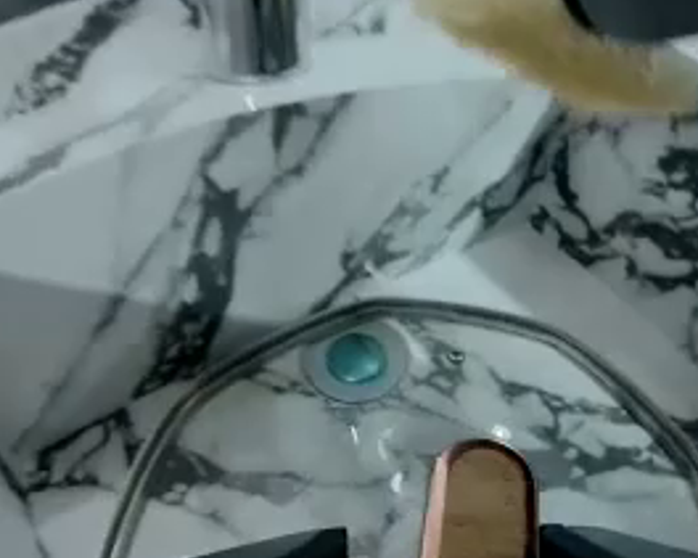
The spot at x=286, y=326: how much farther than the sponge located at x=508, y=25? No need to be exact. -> The spot at x=286, y=326 sits 16 cm further back.
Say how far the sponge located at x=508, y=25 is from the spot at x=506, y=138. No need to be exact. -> Somewhere around 16 cm.
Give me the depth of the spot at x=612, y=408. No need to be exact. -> It's about 19 cm away.
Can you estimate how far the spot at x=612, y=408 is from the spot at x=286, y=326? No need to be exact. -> The distance is about 21 cm.
